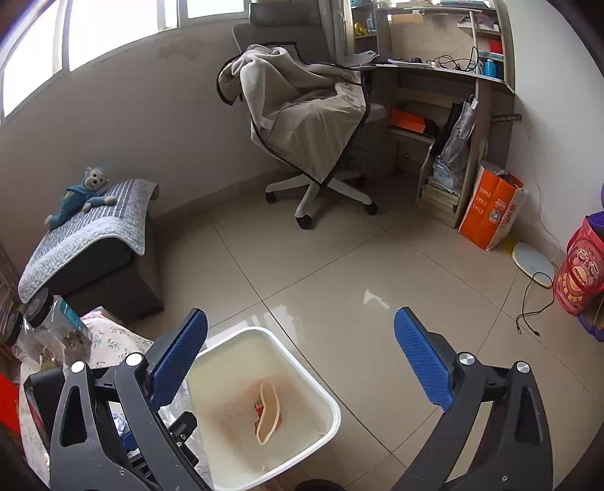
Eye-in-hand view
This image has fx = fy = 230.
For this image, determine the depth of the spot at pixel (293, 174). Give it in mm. 1336 millimetres, roughly.
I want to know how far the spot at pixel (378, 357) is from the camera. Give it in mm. About 551 millimetres from the camera.
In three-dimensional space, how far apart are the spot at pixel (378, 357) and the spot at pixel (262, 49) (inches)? ~45.5 inches
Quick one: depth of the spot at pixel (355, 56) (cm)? Approximately 101.8 centimetres.
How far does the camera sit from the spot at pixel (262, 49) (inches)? About 26.6 inches from the camera.
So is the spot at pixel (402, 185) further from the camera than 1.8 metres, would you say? Nope.
